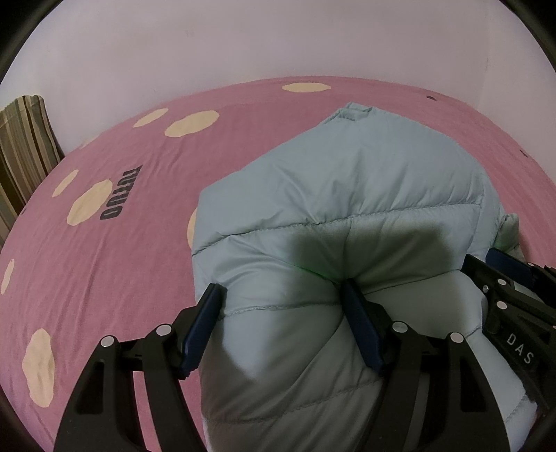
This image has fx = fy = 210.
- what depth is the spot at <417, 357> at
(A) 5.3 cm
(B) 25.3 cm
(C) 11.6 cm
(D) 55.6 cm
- (A)
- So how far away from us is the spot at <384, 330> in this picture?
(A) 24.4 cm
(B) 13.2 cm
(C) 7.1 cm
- (C)
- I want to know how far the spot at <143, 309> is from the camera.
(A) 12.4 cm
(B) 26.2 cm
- (A)
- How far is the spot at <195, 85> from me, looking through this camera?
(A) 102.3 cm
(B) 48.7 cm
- (B)
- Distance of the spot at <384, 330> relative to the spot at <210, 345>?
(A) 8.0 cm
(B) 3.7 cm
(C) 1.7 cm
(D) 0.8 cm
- (A)
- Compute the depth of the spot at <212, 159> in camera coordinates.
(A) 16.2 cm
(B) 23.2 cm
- (B)
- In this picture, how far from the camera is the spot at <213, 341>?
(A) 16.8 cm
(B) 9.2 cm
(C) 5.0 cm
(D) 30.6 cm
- (B)
